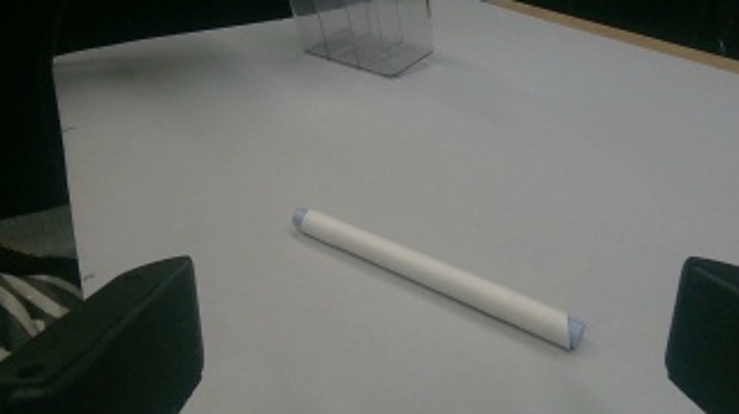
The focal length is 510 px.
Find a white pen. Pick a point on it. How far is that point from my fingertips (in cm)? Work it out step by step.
Where the fingertips would meet: at (419, 271), depth: about 11.2 cm
White pen: at (538, 318), depth: about 19.5 cm
Ahead = object depth - fingertip depth = 19.5 - 11.2 = 8.3 cm
Right of the fingertips: about 5.3 cm
Down from the fingertips: about 2.3 cm
Straight-line distance = sqrt(ahead^2 + right^2 + down^2) = sqrt(8.3^2 + 5.3^2 + 2.3^2) = 10.1 cm
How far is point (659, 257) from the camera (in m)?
0.237
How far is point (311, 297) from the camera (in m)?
0.222
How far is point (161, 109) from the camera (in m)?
0.398
